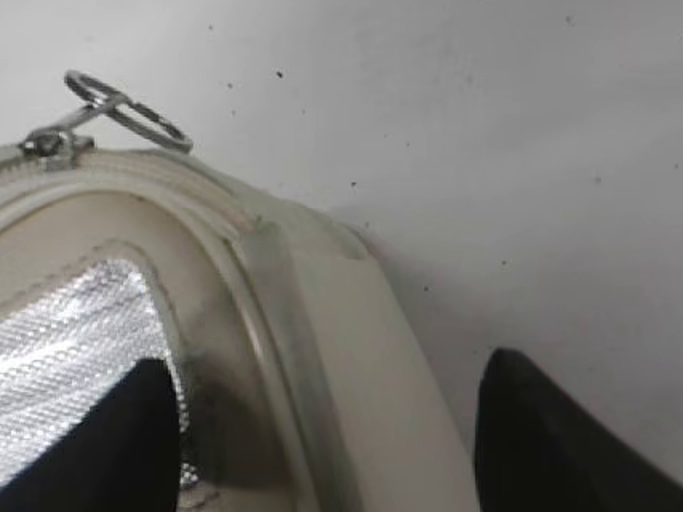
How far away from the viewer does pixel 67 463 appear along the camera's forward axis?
0.287 feet

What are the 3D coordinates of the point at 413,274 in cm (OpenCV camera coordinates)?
(2.3, 0.6, 25.3)

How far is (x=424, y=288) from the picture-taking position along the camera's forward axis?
0.827ft

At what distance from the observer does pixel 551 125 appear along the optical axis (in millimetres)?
242

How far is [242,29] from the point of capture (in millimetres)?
267

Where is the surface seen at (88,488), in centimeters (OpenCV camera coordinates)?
(-2.7, 2.5, 8.3)

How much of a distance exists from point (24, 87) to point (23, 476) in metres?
0.234

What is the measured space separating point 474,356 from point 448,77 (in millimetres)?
89

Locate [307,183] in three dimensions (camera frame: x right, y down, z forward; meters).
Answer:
(-0.011, -0.024, 0.261)

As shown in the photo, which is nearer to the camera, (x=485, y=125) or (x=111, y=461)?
(x=111, y=461)

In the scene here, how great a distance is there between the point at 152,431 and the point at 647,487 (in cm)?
6.1

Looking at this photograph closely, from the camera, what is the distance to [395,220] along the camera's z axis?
10.02 inches

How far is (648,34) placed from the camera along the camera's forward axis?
23.4cm

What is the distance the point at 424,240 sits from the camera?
252 millimetres

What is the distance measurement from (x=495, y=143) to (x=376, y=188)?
4.0 cm

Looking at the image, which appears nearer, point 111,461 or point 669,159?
point 111,461

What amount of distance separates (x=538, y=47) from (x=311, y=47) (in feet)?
0.240

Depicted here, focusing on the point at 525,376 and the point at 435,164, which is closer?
the point at 525,376

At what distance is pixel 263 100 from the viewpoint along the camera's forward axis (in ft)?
0.871

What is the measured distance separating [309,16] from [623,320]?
0.139 m

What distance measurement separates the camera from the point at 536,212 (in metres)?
0.244
